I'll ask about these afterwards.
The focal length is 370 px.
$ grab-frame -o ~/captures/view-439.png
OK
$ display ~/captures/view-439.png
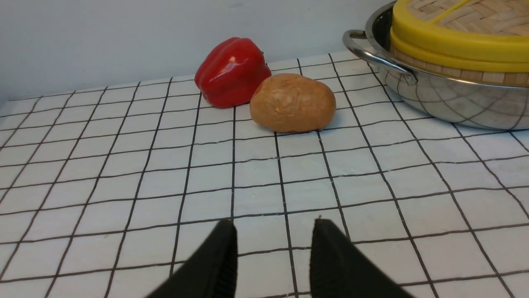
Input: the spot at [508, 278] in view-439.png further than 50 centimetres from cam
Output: nope
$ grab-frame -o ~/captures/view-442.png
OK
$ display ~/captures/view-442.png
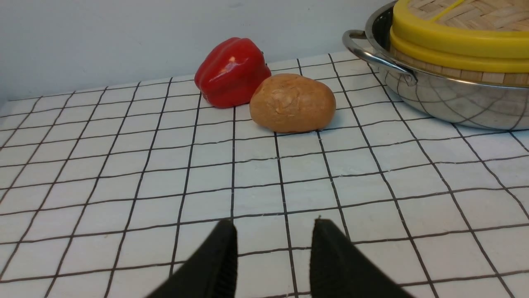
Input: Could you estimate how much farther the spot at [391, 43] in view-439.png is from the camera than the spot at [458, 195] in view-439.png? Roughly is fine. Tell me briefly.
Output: 9 centimetres more distance.
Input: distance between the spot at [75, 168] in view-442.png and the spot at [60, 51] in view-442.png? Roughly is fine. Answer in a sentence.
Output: My estimate is 22 centimetres.
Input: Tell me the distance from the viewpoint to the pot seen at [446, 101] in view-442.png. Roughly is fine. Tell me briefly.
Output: Depth: 35 centimetres.
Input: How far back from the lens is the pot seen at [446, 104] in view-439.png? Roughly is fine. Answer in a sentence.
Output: I'd say 36 centimetres.
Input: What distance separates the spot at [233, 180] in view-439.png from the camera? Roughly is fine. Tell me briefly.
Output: About 35 centimetres.
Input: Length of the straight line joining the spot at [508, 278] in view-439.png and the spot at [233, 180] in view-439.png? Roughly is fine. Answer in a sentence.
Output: That's roughly 23 centimetres.
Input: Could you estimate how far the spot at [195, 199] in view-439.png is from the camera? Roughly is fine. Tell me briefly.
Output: Estimated at 34 centimetres.
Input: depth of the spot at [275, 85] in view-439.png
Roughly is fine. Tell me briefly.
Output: Looks like 38 centimetres.
